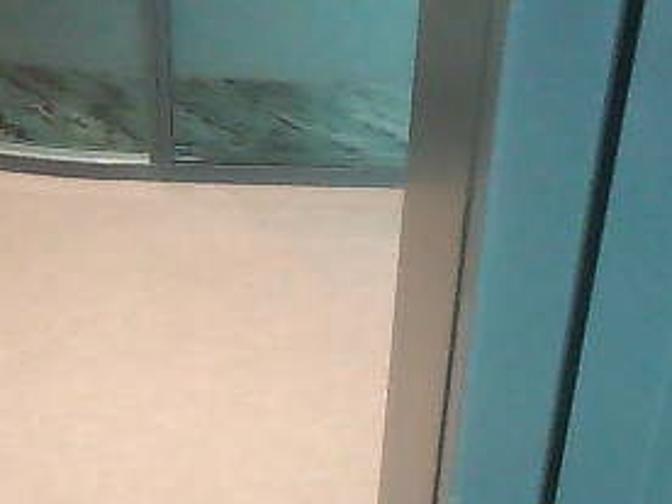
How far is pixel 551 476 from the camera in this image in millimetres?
268

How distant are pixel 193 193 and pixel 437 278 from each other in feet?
7.497

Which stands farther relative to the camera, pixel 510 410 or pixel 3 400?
pixel 3 400

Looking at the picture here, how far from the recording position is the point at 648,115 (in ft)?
0.756

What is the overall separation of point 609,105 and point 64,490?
1410 mm

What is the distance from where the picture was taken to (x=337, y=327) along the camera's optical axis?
6.567 ft

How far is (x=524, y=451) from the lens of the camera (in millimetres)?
264

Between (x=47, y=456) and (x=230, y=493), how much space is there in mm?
270

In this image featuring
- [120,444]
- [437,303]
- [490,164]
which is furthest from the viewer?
[120,444]

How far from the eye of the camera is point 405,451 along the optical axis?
12.45 inches

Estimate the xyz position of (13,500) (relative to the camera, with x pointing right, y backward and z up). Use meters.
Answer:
(-0.431, -1.502, -0.334)

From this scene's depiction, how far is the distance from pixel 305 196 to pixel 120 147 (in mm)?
428

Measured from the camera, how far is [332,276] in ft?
7.192

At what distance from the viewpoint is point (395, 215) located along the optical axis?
2.482 m

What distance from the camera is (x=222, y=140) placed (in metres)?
2.588

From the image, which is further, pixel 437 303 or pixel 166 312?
pixel 166 312

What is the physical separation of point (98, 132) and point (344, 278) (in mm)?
740

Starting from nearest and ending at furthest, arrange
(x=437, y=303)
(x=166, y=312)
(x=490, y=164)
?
(x=490, y=164), (x=437, y=303), (x=166, y=312)

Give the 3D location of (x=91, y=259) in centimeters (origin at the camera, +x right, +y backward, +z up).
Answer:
(-47.1, -219.6, -1.7)

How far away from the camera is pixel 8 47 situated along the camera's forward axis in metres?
2.485

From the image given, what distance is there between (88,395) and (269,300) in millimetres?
439

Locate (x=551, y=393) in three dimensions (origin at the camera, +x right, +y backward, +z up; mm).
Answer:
(51, -258, -33)

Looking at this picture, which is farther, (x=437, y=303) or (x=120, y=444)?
(x=120, y=444)
